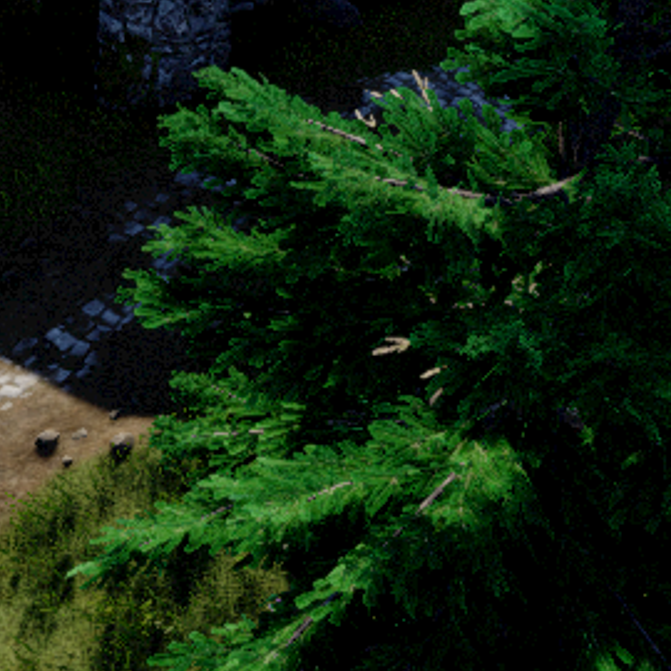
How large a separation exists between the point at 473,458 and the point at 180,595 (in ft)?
25.7

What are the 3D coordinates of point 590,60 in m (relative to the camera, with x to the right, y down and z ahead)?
(0.86, -0.94, 2.50)

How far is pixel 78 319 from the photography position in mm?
14318

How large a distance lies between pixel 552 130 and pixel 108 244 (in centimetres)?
1153

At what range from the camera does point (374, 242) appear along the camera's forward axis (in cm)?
341

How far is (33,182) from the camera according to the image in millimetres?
16375

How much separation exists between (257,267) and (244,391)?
2.27ft

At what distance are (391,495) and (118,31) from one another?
1549 centimetres

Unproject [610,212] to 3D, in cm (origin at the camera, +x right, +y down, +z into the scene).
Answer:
(92, -42, 252)

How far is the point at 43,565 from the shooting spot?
11627 millimetres

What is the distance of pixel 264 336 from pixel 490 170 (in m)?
1.58

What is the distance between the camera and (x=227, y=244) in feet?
14.6

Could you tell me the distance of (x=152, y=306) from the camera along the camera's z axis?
4396mm

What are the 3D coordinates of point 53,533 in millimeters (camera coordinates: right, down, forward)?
(-3420, 2375, 11904)

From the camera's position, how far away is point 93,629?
10.9m

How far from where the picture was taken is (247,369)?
503 inches

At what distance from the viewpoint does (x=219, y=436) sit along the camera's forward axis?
6.33 m

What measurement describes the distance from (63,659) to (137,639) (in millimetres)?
789
